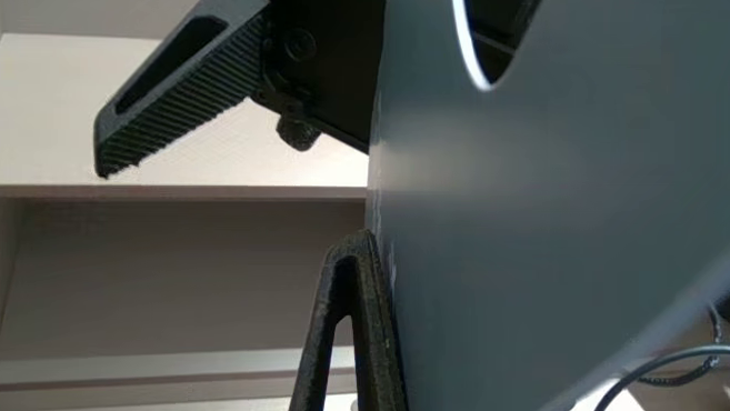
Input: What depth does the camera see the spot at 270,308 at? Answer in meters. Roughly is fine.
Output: 1.39
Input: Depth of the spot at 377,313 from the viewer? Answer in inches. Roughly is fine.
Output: 4
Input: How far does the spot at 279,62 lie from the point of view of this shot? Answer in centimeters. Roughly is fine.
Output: 25
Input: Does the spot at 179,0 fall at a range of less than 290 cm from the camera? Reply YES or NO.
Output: YES
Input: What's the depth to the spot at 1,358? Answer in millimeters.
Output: 1095
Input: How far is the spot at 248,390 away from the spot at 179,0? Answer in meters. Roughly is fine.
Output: 0.69
